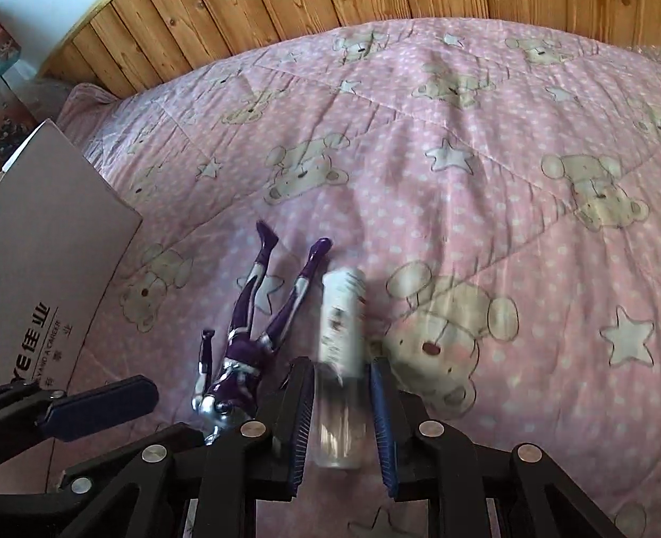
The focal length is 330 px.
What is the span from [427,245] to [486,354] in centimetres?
5.6

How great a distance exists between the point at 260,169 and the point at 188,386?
0.14 metres

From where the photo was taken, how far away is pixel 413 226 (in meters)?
0.15

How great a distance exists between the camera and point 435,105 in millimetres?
196

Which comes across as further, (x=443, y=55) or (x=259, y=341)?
(x=443, y=55)

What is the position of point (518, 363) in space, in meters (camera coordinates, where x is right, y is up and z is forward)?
(0.072, -0.035, 0.106)

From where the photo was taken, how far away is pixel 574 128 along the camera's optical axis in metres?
0.15

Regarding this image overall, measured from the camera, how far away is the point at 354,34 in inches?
11.66

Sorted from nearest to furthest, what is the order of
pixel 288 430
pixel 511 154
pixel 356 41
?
1. pixel 288 430
2. pixel 511 154
3. pixel 356 41

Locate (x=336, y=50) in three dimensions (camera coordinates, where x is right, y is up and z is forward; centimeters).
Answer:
(0.4, 23.0, 28.9)

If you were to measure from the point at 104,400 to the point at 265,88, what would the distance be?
0.981 feet

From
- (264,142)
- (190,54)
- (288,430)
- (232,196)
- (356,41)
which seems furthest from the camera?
(190,54)

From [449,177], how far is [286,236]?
0.09 meters

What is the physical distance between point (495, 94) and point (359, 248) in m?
0.16

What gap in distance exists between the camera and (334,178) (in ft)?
0.61

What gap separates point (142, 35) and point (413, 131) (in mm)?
531

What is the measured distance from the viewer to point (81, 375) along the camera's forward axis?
0.17 meters

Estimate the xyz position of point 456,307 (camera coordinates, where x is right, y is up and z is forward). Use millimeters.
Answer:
(51, -15, 126)

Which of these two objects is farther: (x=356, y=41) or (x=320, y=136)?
(x=356, y=41)

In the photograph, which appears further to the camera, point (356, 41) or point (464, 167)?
point (356, 41)

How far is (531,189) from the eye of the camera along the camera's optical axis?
0.14 metres

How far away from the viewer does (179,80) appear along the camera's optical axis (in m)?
0.43

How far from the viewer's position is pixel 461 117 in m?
0.18
